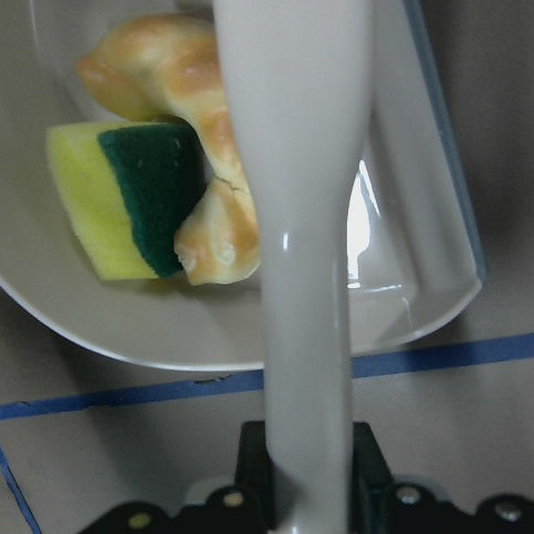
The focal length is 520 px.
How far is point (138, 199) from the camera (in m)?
0.184
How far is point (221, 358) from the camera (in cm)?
19.8
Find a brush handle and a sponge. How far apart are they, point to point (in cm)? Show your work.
Brush handle: at (295, 58), depth ≈ 12.2 cm
Sponge: at (127, 177), depth ≈ 18.0 cm
Offset across the image ≈ 5.8 cm
Depth offset = 18.0 - 12.2 = 5.8 cm
Distance = √(offset across the image² + depth offset²) = √(5.8² + 5.8²) = 8.2 cm
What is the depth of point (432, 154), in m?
0.181
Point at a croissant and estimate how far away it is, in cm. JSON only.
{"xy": [155, 66], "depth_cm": 18.4}
